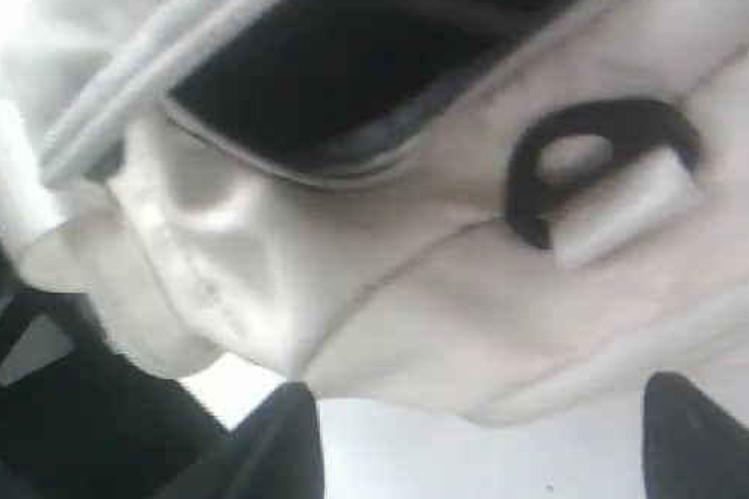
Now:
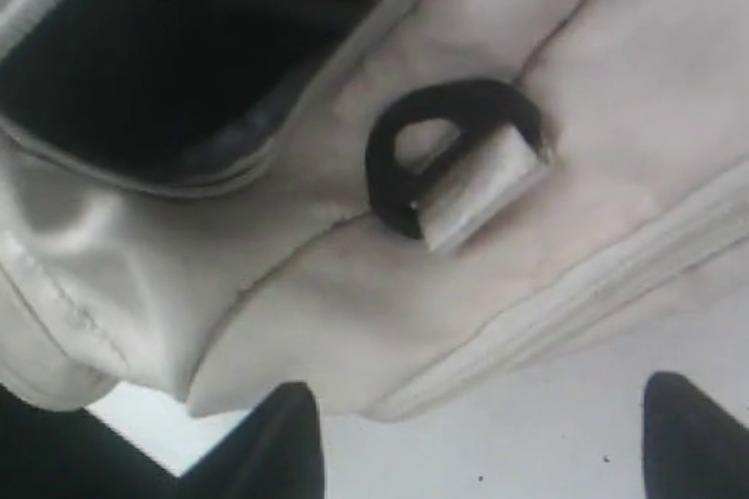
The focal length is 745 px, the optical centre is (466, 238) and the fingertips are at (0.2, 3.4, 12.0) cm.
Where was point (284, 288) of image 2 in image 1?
[409, 285]
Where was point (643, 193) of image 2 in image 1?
out of view
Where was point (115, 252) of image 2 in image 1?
[254, 235]
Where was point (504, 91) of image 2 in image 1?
[666, 113]
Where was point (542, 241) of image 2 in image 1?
[679, 267]
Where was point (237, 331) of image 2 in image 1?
[359, 322]
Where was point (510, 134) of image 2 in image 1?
[665, 156]
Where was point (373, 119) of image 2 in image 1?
[524, 128]
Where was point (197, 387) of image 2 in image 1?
[314, 372]
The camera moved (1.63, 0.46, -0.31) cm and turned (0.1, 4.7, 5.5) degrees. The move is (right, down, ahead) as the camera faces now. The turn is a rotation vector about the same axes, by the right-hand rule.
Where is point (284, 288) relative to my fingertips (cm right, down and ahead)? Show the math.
In image 1: (409, 285)
Lens distortion: small
Corrected for the turn = (409, 285) rotated by (-0.1, -4.7, -5.5) degrees = (352, 295)
Parallax in x = 352 - 284 = 68 px
Pixels from centre = 352 - 466 = -114 px
Depth = (focal length · move right - pixels from centre · move ahead) / parallax = (745 · 1.63 - (-114) · (-0.31)) / 68 = (1214.35 - 35.34) / 68 = 1179.01 / 68 = 17.3 cm
Right of the camera = (x - centre x) · depth / focal length = (284 - 466) · 17.3 / 745 = -4.2 cm
Down from the camera = (y - centre y) · depth / focal length = (288 - 238) · 17.3 / 745 = 1.2 cm
Offset = (right, down, depth) - fingertips = (-4.2, 1.2, 17.3) - (0.2, 3.4, 12.0) = (-4.4, -2.2, 5.3) cm
Between the fingers? no
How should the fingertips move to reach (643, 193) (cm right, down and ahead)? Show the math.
In image 1: out of view, so can't triangulate
Estimated depth ≈ 17.2 cm
Right of the camera = (x - centre x) · depth / focal length = (643 - 466) · 17.2 / 745 = 4.1 cm
Down from the camera = (y - centre y) · depth / focal length = (193 - 238) · 17.2 / 745 = -1.0 cm
Offset = (right, down, depth) - fingertips = (4.1, -1.0, 17.2) - (0.2, 3.4, 12.0) = (3.9, -4.4, 5.2) cm
Between the fingers? no
